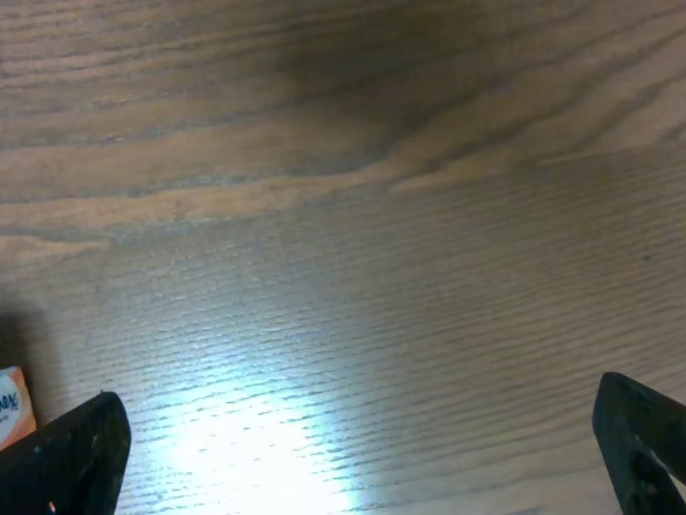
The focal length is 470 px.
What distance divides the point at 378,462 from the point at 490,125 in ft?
0.593

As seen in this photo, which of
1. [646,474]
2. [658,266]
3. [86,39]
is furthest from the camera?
[658,266]

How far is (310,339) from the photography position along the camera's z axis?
23.2 cm

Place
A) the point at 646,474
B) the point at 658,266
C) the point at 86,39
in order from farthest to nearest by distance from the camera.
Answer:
the point at 658,266, the point at 86,39, the point at 646,474

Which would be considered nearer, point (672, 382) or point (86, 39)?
point (86, 39)

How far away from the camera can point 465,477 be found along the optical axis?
0.244m

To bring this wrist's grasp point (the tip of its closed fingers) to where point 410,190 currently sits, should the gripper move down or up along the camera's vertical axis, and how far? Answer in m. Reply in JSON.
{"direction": "up", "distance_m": 0.067}

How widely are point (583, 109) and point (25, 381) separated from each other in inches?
11.96

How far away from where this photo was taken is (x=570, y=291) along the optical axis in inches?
9.40

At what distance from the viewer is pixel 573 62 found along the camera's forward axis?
228 mm

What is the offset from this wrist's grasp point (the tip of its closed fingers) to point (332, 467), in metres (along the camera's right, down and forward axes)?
(-0.006, 0.073, 0.144)

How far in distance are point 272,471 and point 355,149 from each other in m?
0.167

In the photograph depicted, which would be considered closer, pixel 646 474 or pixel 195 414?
pixel 646 474

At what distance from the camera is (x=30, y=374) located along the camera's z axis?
0.734 ft

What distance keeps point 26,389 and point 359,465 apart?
16.6 cm

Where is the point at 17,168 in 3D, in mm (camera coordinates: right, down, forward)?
(-151, -41, 215)

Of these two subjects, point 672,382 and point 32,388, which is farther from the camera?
point 672,382

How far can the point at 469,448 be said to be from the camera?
0.797ft

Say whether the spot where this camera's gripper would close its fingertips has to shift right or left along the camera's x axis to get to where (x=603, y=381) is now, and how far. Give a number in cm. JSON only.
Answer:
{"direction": "right", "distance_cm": 5.2}

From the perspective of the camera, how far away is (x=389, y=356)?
0.235 metres

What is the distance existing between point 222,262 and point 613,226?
7.87 inches

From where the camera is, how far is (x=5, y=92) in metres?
0.212

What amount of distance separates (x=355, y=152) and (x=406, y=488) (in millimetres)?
175

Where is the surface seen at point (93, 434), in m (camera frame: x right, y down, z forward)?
(-0.046, 0.032, 0.085)

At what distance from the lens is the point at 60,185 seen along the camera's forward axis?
0.217 m

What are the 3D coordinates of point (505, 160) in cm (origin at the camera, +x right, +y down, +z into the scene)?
(8.1, -4.8, 23.0)

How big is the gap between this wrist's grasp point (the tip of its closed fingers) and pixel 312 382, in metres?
0.142
